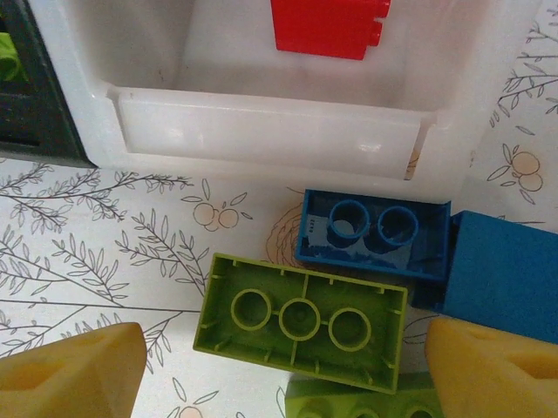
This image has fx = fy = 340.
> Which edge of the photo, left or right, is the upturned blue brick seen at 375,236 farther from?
Left.
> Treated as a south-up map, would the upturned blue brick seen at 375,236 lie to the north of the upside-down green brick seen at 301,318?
No.
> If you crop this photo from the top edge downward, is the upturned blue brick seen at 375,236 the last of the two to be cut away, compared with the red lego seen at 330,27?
Yes.
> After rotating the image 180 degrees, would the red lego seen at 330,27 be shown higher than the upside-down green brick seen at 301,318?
No.
